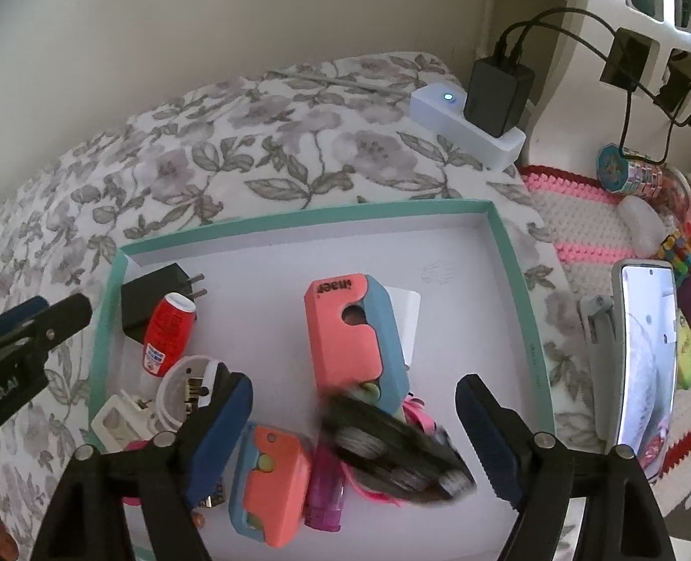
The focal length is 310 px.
Looking through the camera, point (x=279, y=504) is about 12.8 cm away.
From point (x=198, y=220) to point (x=550, y=306) it is 29.2 cm.
The real-world distance between point (x=123, y=179) and point (x=356, y=263) is approximately 29.7 cm.
Of point (x=123, y=179) and point (x=393, y=453), the one nearer the lens is point (x=393, y=453).
Point (x=358, y=338) has a depth from the camera of 14.0 cm.
Relative to the camera, point (x=550, y=306) sits at a depth of 18.9 cm.
How much farther point (x=198, y=220) is than point (x=356, y=263) from the camera: 3.6 cm.
